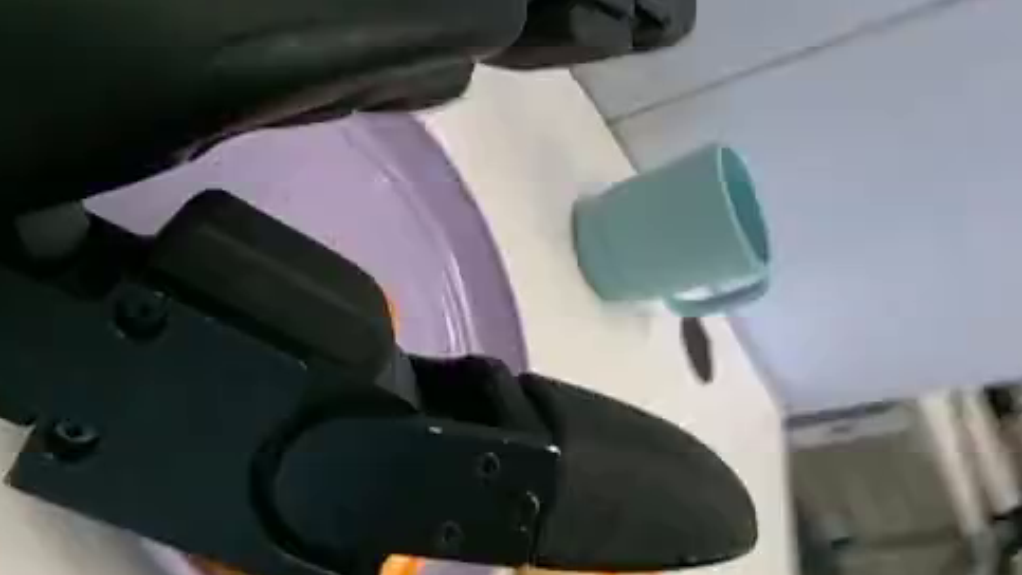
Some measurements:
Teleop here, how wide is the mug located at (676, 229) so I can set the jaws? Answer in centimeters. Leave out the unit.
10.8
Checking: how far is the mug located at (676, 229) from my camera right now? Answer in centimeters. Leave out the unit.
44.2
